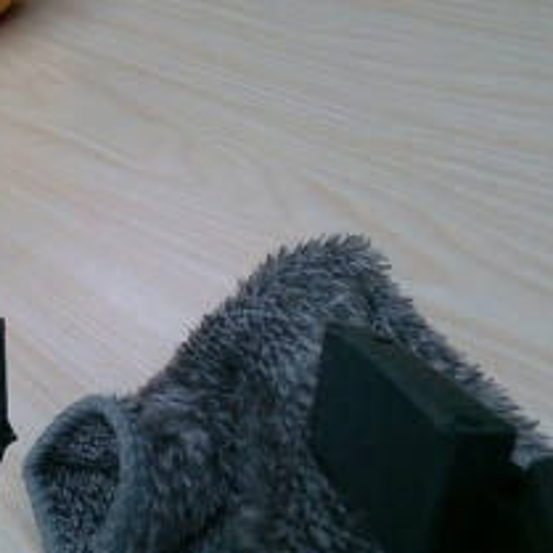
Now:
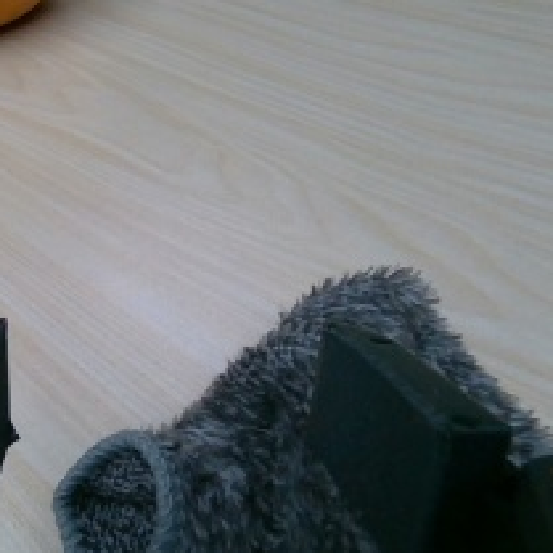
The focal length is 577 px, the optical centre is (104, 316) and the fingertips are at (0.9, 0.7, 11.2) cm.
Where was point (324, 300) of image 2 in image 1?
[278, 267]
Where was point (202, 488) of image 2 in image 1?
[164, 447]
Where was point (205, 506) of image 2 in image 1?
[166, 463]
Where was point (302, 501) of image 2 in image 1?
[259, 453]
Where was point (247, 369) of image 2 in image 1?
[207, 335]
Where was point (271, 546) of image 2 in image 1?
[233, 504]
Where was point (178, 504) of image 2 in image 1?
[140, 461]
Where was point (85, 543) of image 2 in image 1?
[56, 510]
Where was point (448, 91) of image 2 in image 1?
[403, 76]
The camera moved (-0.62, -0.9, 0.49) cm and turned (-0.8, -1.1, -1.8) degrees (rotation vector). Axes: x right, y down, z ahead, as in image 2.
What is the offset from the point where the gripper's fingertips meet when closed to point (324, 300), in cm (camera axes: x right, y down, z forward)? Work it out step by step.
In image 1: (278, 267)
Lens distortion: small
Corrected for the turn = (278, 267) rotated by (0.8, 1.1, 1.8) degrees = (292, 264)
Shift in y = 264 - 300 = -36 px
Pixels from centre = 264 - 316 = -52 px
Depth = (focal length * move down - pixels from centre * move ahead) / shift = (577 * (-0.9) - (-52) * 0.49) / (-36) = (-519.3 - (-25.48)) / (-36) = -493.82 / (-36) = 13.7 cm
Right of the camera = (x - centre x) * depth / focal length = (324 - 104) * 13.7 / 577 = 5.2 cm
Down from the camera = (y - centre y) * depth / focal length = (300 - 316) * 13.7 / 577 = -0.4 cm
From the fingertips = (right, down, depth) - fingertips = (5.2, -0.4, 13.7) - (0.9, 0.7, 11.2) = (4.3, -1.1, 2.5) cm
Would the fingertips close on that exact spot? no
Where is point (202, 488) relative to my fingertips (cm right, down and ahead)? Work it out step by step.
In image 1: (164, 447)
Lens distortion: small
Corrected for the turn = (164, 447) rotated by (0.8, 1.1, 1.8) degrees = (171, 441)
Shift in y = 441 - 488 = -47 px
Pixels from centre = 441 - 316 = 125 px
Depth = (focal length * move down - pixels from centre * move ahead) / shift = (577 * (-0.9) - 125 * 0.49) / (-47) = (-519.3 - 61.25) / (-47) = -580.55 / (-47) = 12.4 cm
Right of the camera = (x - centre x) * depth / focal length = (202 - 104) * 12.4 / 577 = 2.1 cm
Down from the camera = (y - centre y) * depth / focal length = (488 - 316) * 12.4 / 577 = 3.7 cm
From the fingertips = (right, down, depth) - fingertips = (2.1, 3.7, 12.4) - (0.9, 0.7, 11.2) = (1.2, 3.0, 1.2) cm
Would the fingertips close on that exact spot? no
